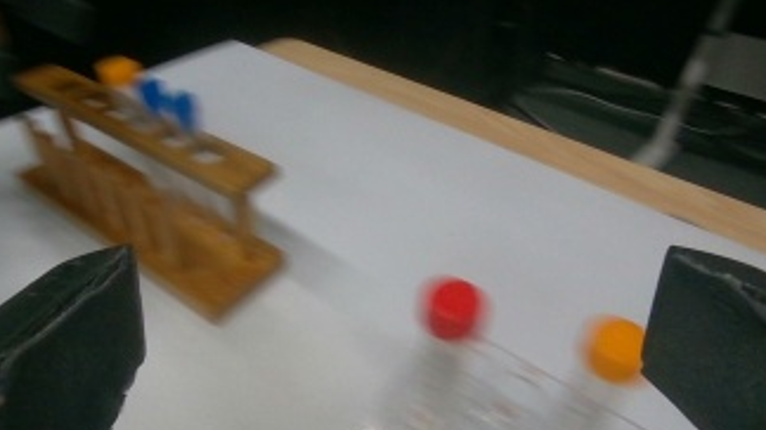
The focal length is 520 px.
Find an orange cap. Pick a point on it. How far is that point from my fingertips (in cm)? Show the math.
Where the fingertips would meet: at (380, 265), depth ≈ 11.2 cm
Orange cap: at (613, 348), depth ≈ 16.3 cm
Ahead = object depth - fingertip depth = 16.3 - 11.2 = 5.1 cm
Right of the fingertips ≈ 7.9 cm
Down from the fingertips ≈ 3.0 cm
Total distance = √(ahead² + right² + down²) = √(5.1² + 7.9² + 3.0²) = 9.9 cm
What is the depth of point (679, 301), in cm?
8.0
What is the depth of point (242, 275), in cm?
33.3
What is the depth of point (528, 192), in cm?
42.8
